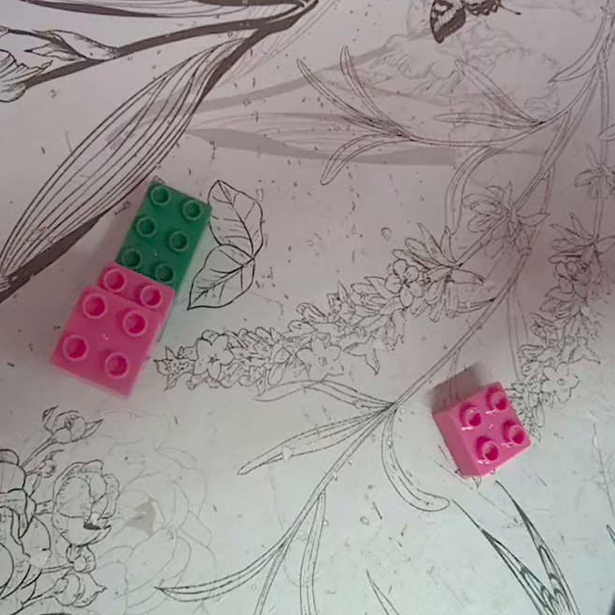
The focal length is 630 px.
[request] If this photo were cut into a left photo and a right photo, which one, left or right, would the green brick @ (157, 252) mostly fit into?
[reply] left
[request] Using column numbers that increase to the right, is the column of the green brick @ (157, 252) the smaller number compared with the pink brick @ (480, 424)?
[reply] yes
